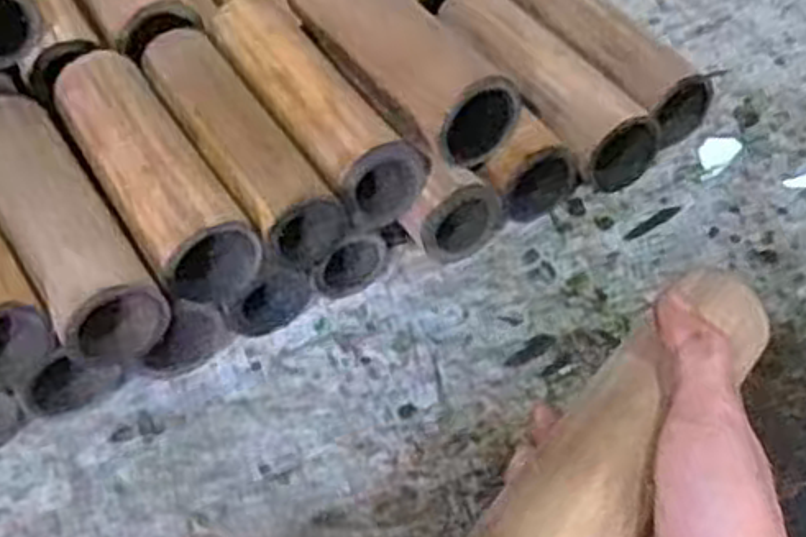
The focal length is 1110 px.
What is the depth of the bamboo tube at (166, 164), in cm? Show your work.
Opposite edges: (67, 63), (239, 296)
Actual span ≈ 15.9 cm
Apparent span = sqrt((239 - 67)^2 + (296 - 63)^2) = 290 px
Distance = focal length * actual span / apparent span = 1110 * 15.9 / 290 = 60.9 cm
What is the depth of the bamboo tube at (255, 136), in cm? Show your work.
Opposite edges: (152, 38), (327, 255)
Actual span ≈ 15.8 cm
Apparent span = sqrt((327 - 152)^2 + (255 - 38)^2) = 279 px
Distance = focal length * actual span / apparent span = 1110 * 15.8 / 279 = 62.9 cm
